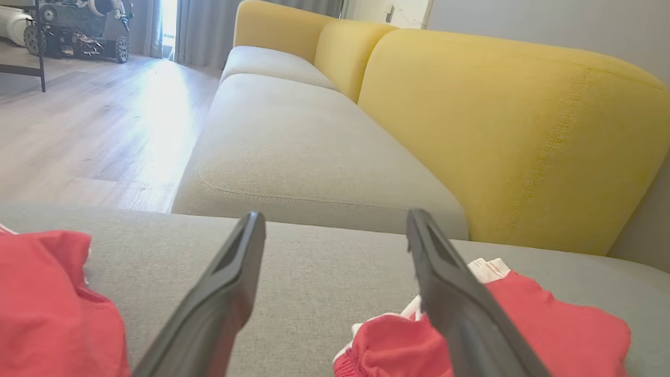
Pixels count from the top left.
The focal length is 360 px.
Q1. how far the yellow backrest at pixel column 510, row 131 from point column 599, row 213
Measure in millimeters.
A1. Roughly 246 millimeters in a straight line.

Q2. From the camera, how far is point column 212, row 4? Measure in millimeters.
A2. It's roughly 3245 millimeters from the lens.

Q3. What's the range from the camera to the yellow backrest at pixel column 510, row 131? Measure in millimeters.
A3. The camera is 701 millimeters from the yellow backrest at pixel column 510, row 131.

Q4. Say the depth of point column 196, row 359. Measure in millimeters.
A4. Point column 196, row 359 sits about 63 millimeters away.

Q5. is point column 599, row 213 further away than 2000 millimeters from cam
(yes/no)
A5. No

